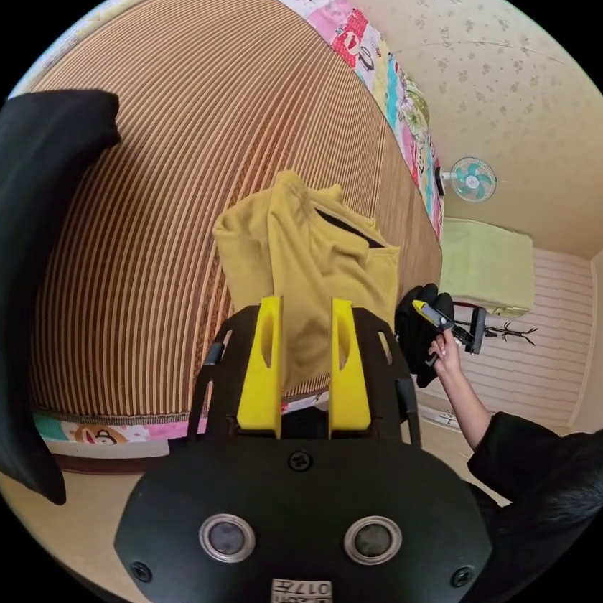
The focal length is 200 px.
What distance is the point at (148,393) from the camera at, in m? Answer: 0.199
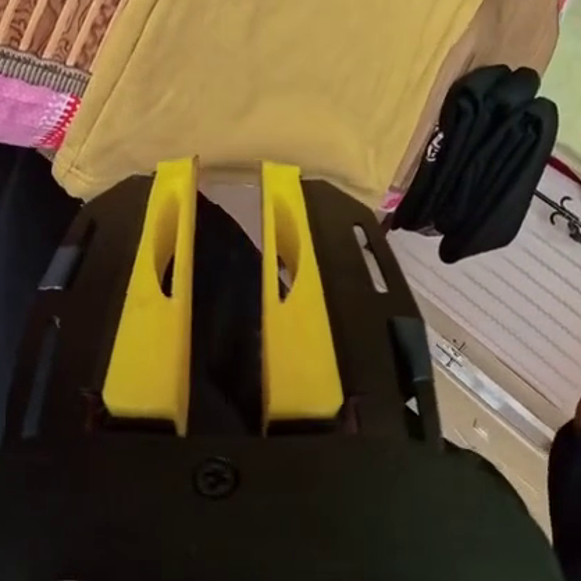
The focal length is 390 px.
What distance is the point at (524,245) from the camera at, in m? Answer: 2.392
